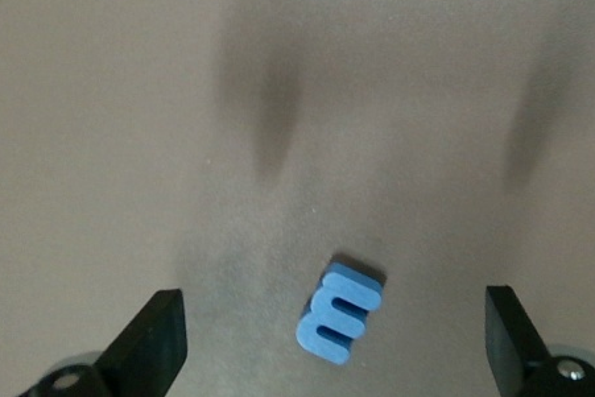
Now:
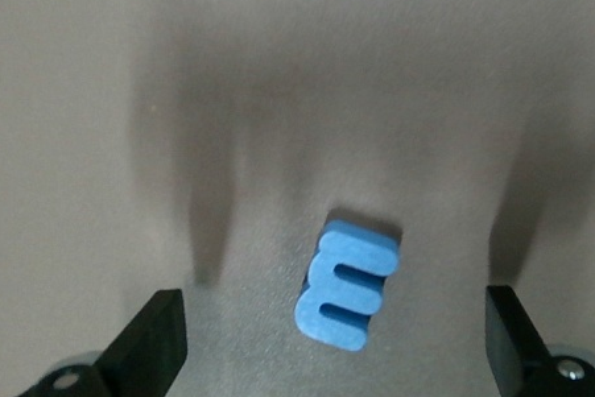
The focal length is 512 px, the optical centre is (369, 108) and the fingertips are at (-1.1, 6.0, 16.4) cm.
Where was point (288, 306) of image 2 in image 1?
[290, 323]
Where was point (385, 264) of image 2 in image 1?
[371, 302]
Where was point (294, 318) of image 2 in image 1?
[295, 333]
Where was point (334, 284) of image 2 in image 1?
[330, 312]
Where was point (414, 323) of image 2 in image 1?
[387, 347]
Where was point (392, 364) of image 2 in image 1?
[365, 377]
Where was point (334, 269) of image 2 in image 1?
[331, 301]
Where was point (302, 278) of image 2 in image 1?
[304, 303]
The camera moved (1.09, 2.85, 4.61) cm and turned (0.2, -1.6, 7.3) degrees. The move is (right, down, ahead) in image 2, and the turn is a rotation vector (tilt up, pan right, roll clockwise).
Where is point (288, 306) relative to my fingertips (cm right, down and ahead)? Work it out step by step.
Same point in image 1: (290, 323)
Lens distortion: small
Without the rotation = (290, 323) rotated by (-0.2, 1.6, -7.3) degrees = (332, 332)
Disparity in x = 332 − 288 = 44 px
Pixels from centre = 332 − 369 = -37 px
Depth = (focal length × move right − pixels from centre × move ahead) / disparity = (512 × 1.09 − (-37) × 4.61) / 44 = (558.08 − (-170.57)) / 44 = 728.65 / 44 = 16.6 cm
Right of the camera = (x − centre x) × depth / focal length = (288 − 369) × 16.6 / 512 = -2.6 cm
Down from the camera = (y − centre y) × depth / focal length = (306 − 108) × 16.6 / 512 = 6.4 cm
Offset = (right, down, depth) − fingertips = (-2.6, 6.4, 16.6) − (-1.1, 6.0, 16.4) = (-1.5, 0.4, 0.2) cm
Between the fingers? yes
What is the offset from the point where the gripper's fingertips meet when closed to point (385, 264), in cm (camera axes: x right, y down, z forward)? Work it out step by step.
Same point in image 1: (371, 302)
Lens distortion: small
Without the rotation = (371, 302) rotated by (-0.2, 1.6, -7.3) degrees = (410, 302)
Disparity in y = 302 − 264 = 38 px
Pixels from centre = 302 − 108 = 194 px
Depth = (focal length × move down − pixels from centre × move ahead) / disparity = (512 × 2.85 − 194 × 4.61) / 38 = (1459.2 − 894.34) / 38 = 564.86 / 38 = 14.9 cm
Right of the camera = (x − centre x) × depth / focal length = (385 − 369) × 14.9 / 512 = 0.5 cm
Down from the camera = (y − centre y) × depth / focal length = (264 − 108) × 14.9 / 512 = 4.5 cm
Offset = (right, down, depth) − fingertips = (0.5, 4.5, 14.9) − (-1.1, 6.0, 16.4) = (1.6, -1.5, -1.5) cm
Between the fingers? maybe
